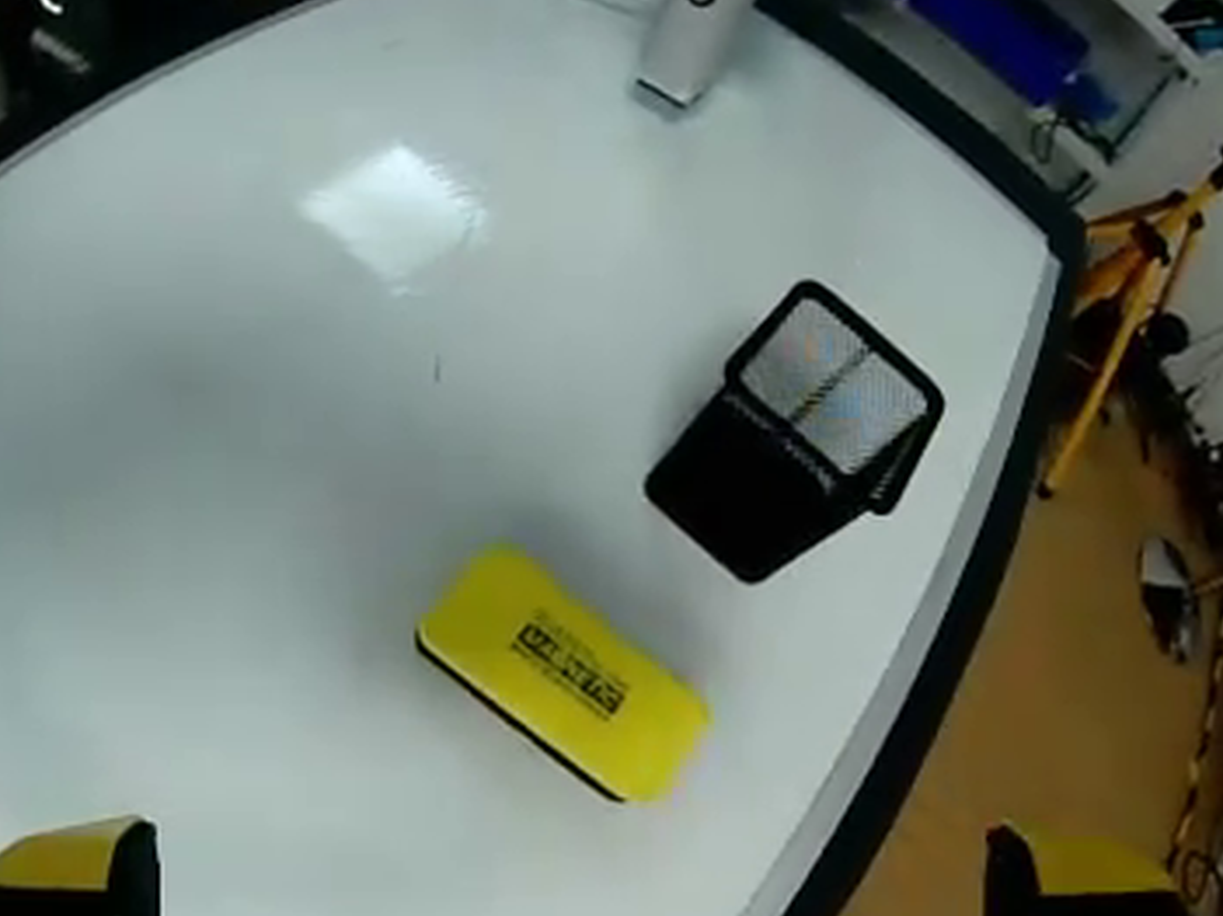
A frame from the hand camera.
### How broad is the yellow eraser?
2.0 inches.

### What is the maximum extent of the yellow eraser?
4.3 inches.

